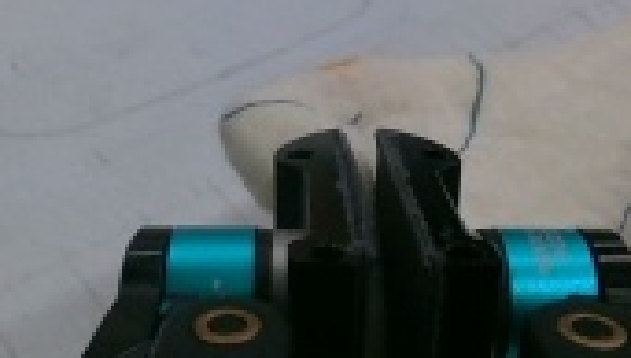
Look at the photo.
Query: For this image, is the camera closer to the spot at (599, 348) or not, when compared with the spot at (53, 119)? Reply YES or NO.
Result: YES
Query: How distant is the spot at (101, 35) from the spot at (186, 160)? (Unit: millimeters) Number only.
Result: 52
Query: Find the distance between the spot at (186, 160) and the camera. (Unit: millimeters) Number only.
Result: 196
Query: Does the gap between the lens and the spot at (127, 23) exceed 500 mm? Reply YES or NO.
Result: NO
Query: the depth at the spot at (101, 35)? (Unit: millimeters) Number only.
Result: 222
Query: How far is the spot at (429, 356) from where the picture was taken? (Unit: millimeters) Number only.
Result: 78
Query: Report the point-to-point distance between the spot at (53, 119) and the spot at (127, 23). (Unit: millimeters) Number only.
Result: 45
Query: How far from the camera would you say the spot at (79, 230) is? (Unit: millimeters) Number only.
Result: 175
